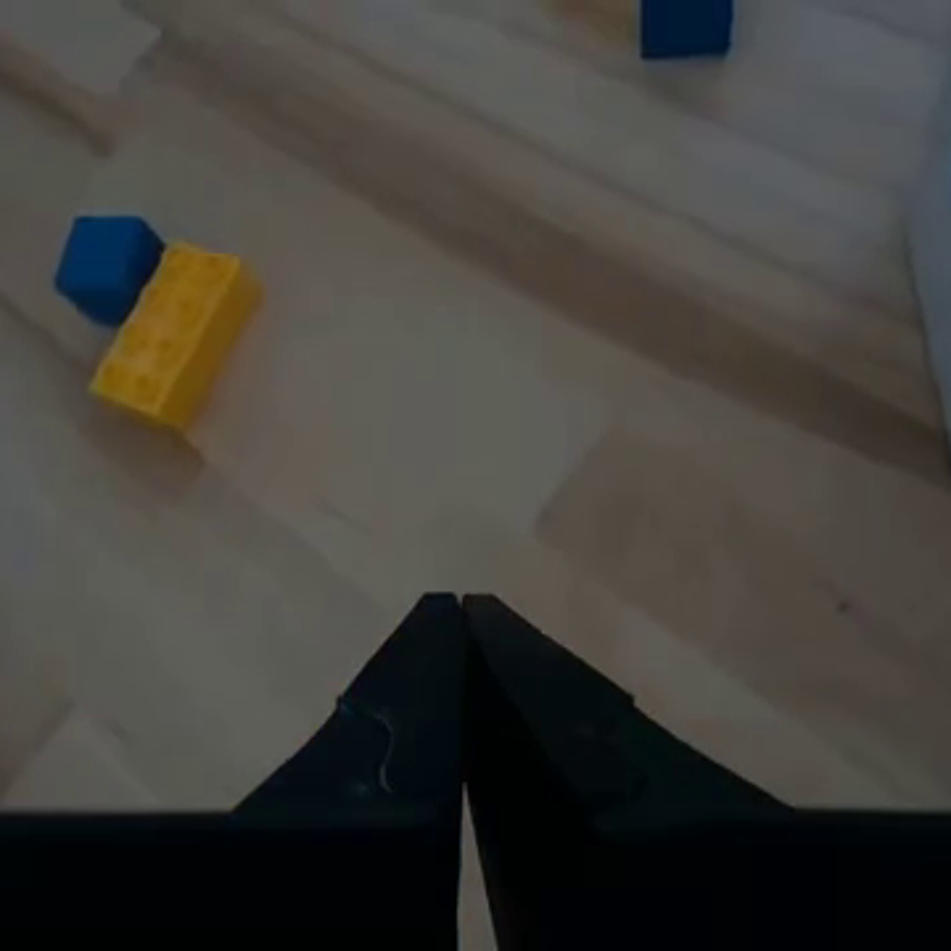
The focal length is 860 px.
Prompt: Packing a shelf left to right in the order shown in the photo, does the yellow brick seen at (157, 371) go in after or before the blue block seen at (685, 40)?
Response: before

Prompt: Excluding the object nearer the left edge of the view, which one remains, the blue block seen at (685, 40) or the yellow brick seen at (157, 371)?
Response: the blue block

